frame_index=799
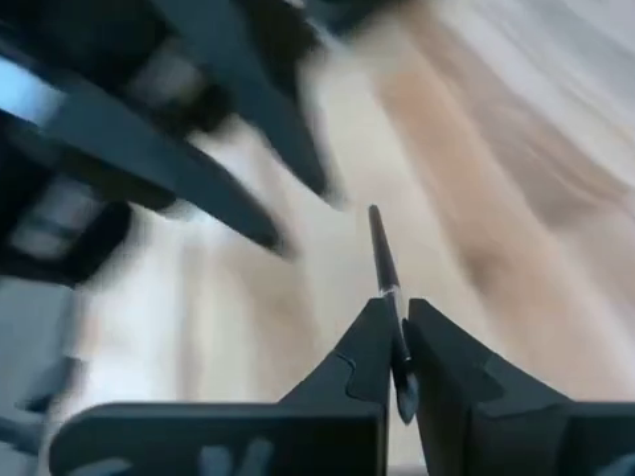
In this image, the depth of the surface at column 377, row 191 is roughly 27 cm.
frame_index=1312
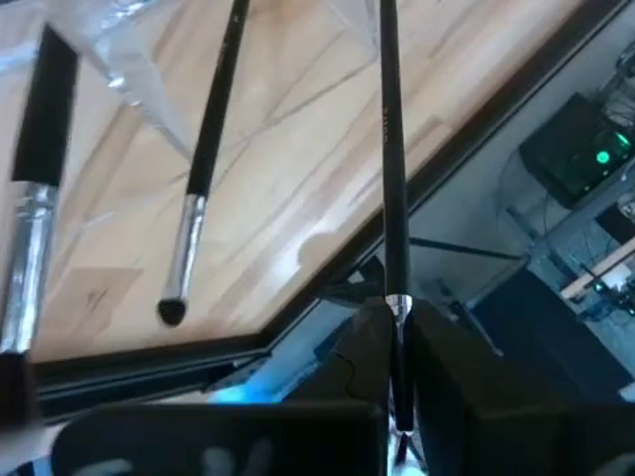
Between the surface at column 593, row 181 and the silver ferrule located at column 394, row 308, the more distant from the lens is the surface at column 593, row 181.
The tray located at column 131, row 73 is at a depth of 18 cm.
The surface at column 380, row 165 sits 33 cm from the camera.
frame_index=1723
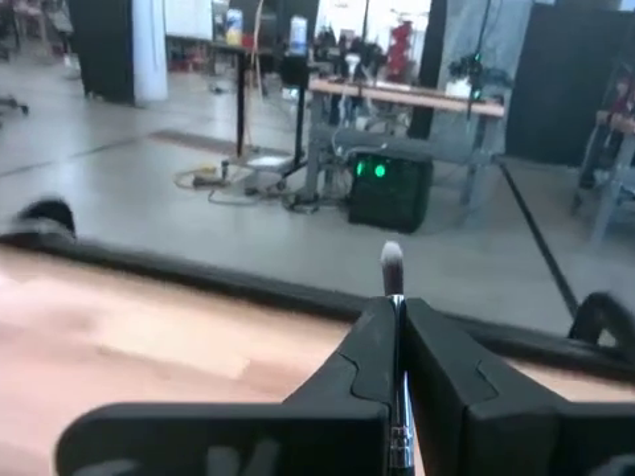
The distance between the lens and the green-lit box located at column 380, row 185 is 272 cm.
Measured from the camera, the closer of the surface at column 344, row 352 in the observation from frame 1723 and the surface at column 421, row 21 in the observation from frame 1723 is the surface at column 344, row 352 in the observation from frame 1723.
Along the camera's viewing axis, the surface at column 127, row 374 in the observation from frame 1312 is 36 cm out.
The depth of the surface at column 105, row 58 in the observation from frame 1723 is 471 cm.
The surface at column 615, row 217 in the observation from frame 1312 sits 251 cm from the camera.
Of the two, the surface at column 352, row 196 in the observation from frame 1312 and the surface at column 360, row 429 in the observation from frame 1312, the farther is the surface at column 352, row 196 in the observation from frame 1312.
